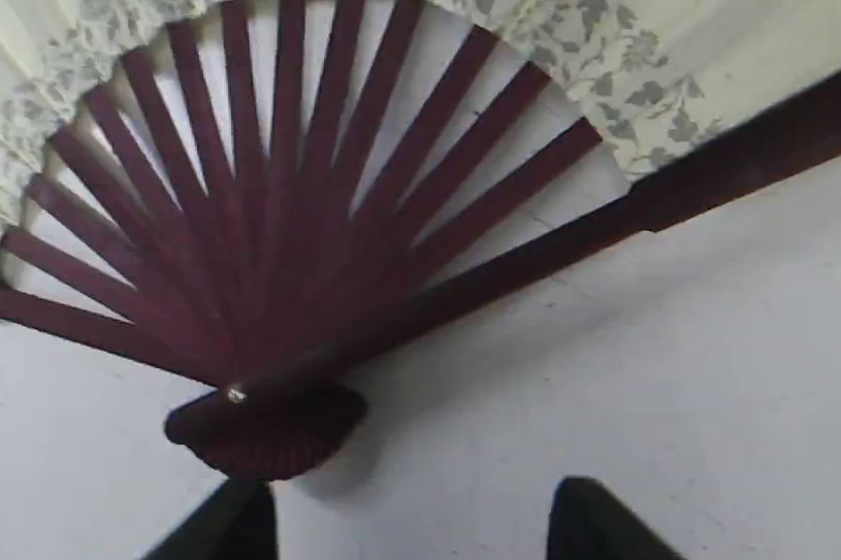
(1) Zoomed in at the top of this image and scrolling down, which of the fan or the outer maroon rib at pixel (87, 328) comes into view first?
Solution: the fan
(2) Suppose the picture is rotated 180 degrees. Which side of the gripper would the fan then be on, left or right?
Solution: right
(3) Would panning the wrist camera slightly left bring the outer maroon rib nearer the image centre?
Solution: yes
(4) Sliding the outer maroon rib straight sideways out of the frame, which way is the longer trip, left or right?
Solution: right
(5) With 12 o'clock as straight ahead, which is closer to the direction of the fan for a viewer in front of the camera looking back at it: 9 o'clock or 3 o'clock?
Solution: 3 o'clock
